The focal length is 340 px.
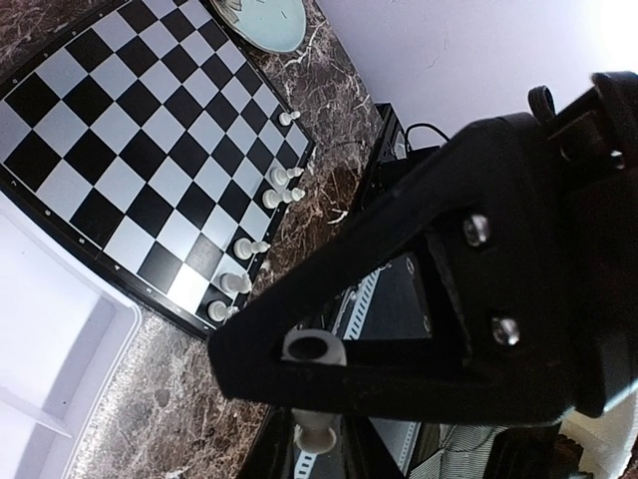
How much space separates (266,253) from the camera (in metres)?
0.348

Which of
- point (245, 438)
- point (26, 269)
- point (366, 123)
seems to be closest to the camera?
point (26, 269)

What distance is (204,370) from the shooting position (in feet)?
0.954

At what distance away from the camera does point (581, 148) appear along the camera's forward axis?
0.051 m

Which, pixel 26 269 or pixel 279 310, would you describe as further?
pixel 26 269

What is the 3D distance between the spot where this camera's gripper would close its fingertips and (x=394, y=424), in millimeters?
617

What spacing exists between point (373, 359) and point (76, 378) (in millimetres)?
222

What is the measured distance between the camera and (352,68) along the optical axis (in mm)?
574

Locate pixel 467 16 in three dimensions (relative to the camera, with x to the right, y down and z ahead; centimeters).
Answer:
(28.6, -40.9, 48.8)

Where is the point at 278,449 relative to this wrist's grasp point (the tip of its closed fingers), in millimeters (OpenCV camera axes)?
(-10, -7, -25)

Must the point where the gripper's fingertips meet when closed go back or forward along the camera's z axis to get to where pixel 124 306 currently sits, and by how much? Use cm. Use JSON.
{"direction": "forward", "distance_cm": 11.6}

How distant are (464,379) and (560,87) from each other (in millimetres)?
731

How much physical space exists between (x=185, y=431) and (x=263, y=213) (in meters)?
0.226

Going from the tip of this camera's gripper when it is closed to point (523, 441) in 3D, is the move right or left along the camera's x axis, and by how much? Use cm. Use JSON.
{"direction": "right", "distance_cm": 6.3}

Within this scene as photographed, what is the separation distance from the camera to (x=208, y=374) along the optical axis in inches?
11.57

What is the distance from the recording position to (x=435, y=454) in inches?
32.79

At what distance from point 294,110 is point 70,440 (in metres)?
0.426

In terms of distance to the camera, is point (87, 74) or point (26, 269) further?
point (87, 74)

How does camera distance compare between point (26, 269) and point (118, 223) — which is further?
point (118, 223)

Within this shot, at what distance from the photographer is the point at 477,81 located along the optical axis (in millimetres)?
584

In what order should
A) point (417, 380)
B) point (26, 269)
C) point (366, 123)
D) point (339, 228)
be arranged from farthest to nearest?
1. point (366, 123)
2. point (339, 228)
3. point (26, 269)
4. point (417, 380)

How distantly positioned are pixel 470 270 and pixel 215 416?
12.13 inches

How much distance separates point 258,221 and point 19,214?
0.225 m

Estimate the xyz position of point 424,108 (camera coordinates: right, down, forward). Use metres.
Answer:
(0.248, -0.289, 0.683)

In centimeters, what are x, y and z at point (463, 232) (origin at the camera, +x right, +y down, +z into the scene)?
(2.9, -0.2, 6.0)

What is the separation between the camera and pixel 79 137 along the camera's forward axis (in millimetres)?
199

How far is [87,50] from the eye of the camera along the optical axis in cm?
19.8
